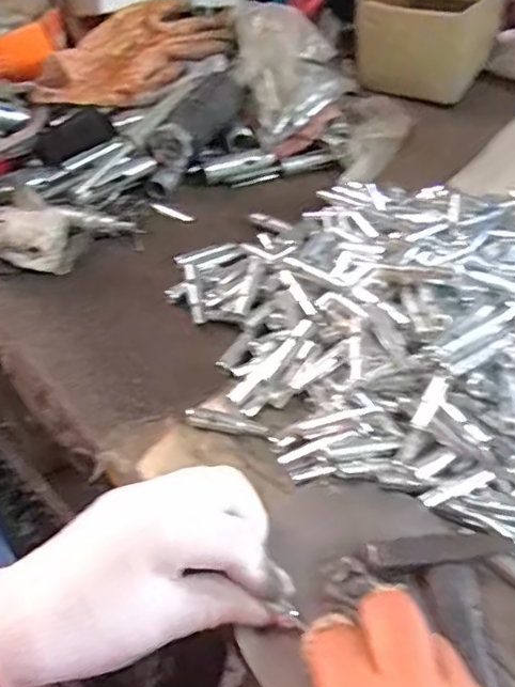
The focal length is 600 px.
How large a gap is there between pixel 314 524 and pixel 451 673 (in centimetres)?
12.2

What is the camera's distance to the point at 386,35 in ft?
2.021

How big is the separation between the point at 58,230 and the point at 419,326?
313 millimetres

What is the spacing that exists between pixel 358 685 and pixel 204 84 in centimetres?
53.1

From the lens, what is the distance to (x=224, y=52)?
1.938 ft

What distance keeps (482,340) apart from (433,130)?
0.344 m

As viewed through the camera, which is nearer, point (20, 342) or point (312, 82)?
point (20, 342)

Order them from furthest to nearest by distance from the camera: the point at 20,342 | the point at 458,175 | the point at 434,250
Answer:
the point at 458,175 → the point at 20,342 → the point at 434,250

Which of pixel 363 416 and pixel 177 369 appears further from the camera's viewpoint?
pixel 177 369

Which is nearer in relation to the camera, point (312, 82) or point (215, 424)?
point (215, 424)

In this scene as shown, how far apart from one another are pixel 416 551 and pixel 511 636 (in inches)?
2.55

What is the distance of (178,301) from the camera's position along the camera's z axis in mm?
482

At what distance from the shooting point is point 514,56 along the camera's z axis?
0.667 m

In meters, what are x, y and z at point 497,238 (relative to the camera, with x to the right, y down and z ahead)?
(0.185, -0.081, 0.452)

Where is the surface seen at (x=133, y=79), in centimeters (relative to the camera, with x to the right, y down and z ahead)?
(-12.4, -26.5, 59.6)

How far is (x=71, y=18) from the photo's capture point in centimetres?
61.9

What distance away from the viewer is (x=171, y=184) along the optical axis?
22.66 inches

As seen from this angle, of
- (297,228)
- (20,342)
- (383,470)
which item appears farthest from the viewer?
(297,228)

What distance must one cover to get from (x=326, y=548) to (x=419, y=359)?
0.418 feet

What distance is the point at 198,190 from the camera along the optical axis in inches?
22.93

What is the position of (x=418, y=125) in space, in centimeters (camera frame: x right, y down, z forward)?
(17.3, -23.4, 62.5)

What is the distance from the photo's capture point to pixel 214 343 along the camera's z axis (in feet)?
1.495

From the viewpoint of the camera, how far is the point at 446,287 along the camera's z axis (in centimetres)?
40.2
